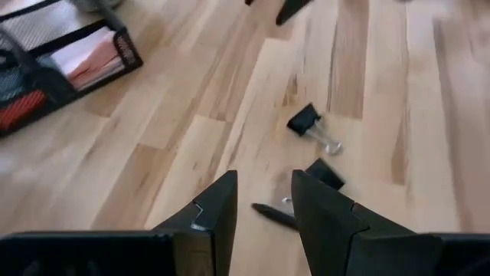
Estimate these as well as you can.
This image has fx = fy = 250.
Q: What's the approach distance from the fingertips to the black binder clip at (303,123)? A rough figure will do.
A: Approximately 15 cm
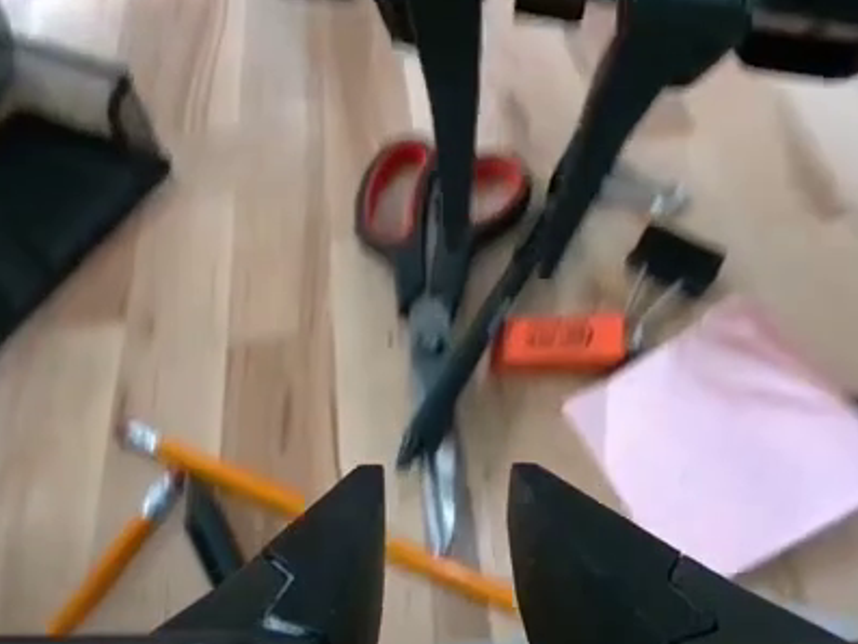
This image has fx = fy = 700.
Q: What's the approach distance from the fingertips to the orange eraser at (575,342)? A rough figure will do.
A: Approximately 15 cm
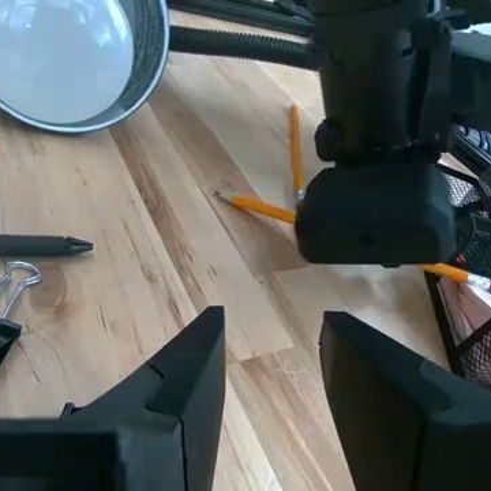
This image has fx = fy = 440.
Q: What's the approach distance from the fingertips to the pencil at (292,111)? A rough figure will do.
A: Approximately 37 cm
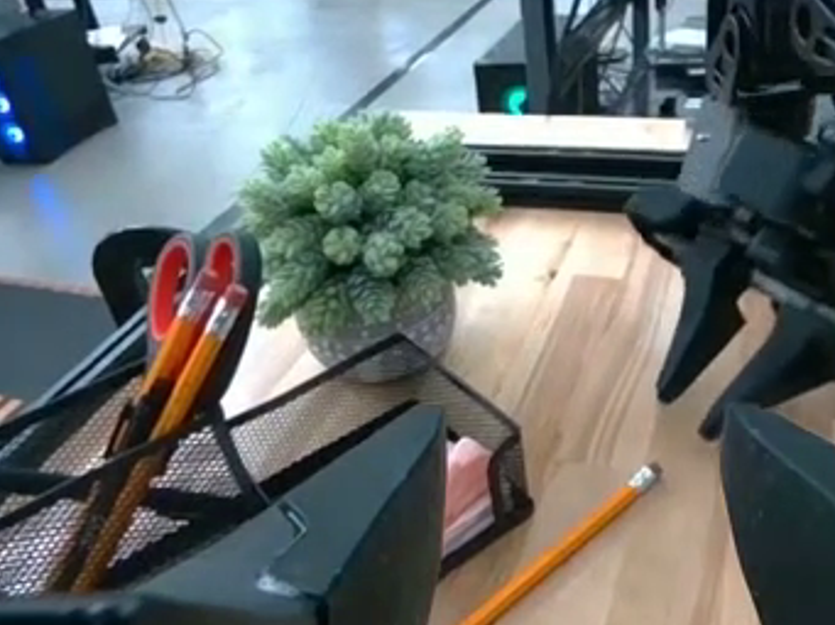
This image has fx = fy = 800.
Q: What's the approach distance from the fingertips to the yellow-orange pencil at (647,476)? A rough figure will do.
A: Approximately 24 cm
